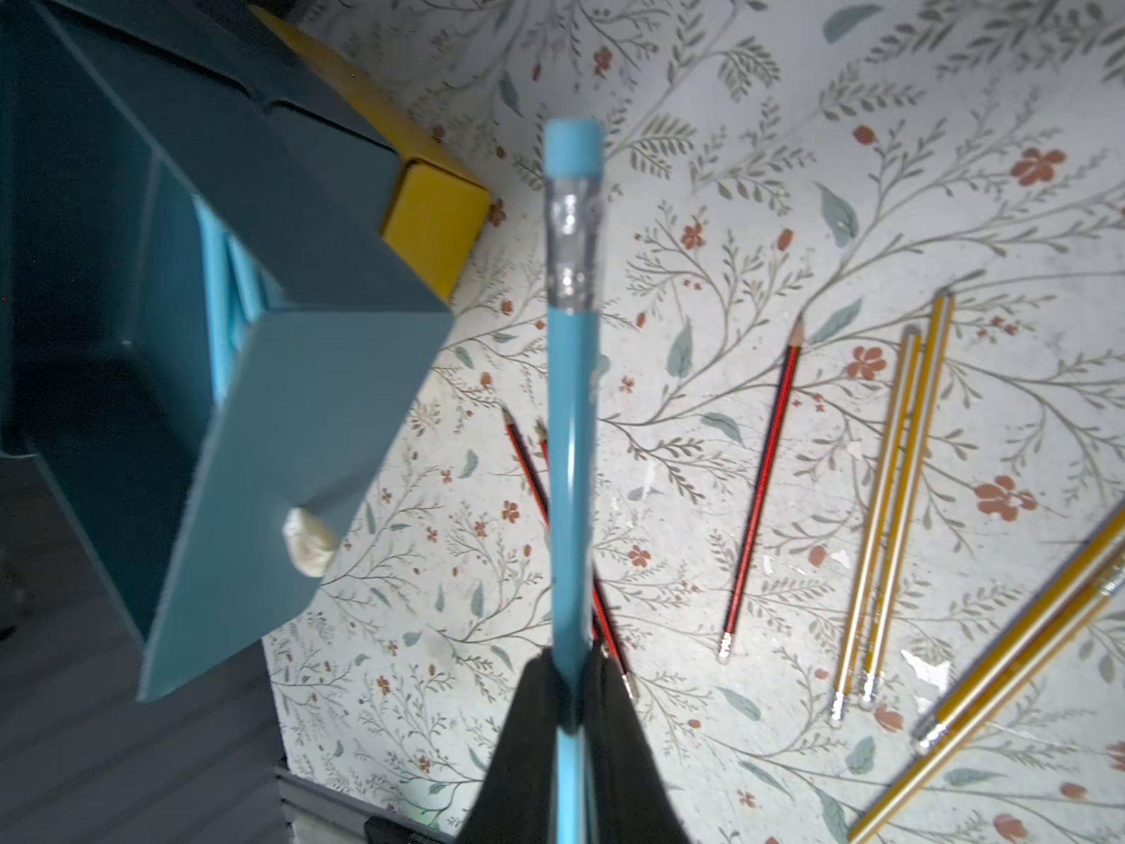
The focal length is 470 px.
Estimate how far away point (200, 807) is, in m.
0.562
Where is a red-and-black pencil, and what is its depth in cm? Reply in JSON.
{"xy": [796, 335], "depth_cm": 23.8}
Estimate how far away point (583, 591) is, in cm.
8.4
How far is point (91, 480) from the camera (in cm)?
23.2
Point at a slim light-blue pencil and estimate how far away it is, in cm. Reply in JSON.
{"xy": [576, 494], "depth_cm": 7.7}
